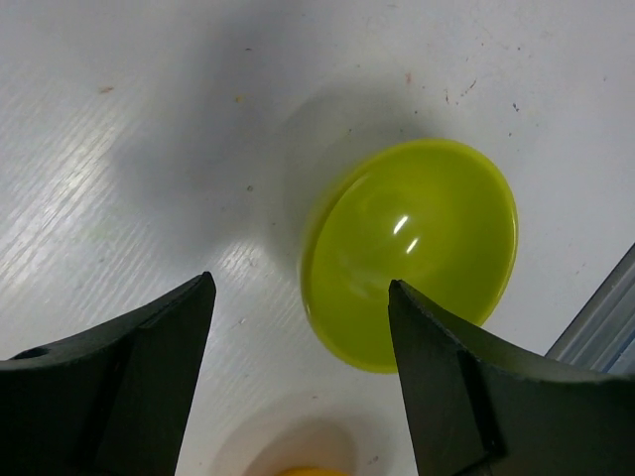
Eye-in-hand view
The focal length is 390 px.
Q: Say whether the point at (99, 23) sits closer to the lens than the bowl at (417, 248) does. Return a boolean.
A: True
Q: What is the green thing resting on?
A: It is resting on a white surface with small specks.
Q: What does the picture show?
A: A black two-fingered gripper is over a white, speckled surface with a shiny yellow-green bowl, part of a yellow-orange object at the bottom edge and a grey object at the right edge.
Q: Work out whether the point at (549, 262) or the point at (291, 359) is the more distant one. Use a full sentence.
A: Between the point at (291, 359) and the point at (549, 262), the one that lies farther from the camera is the point at (549, 262).
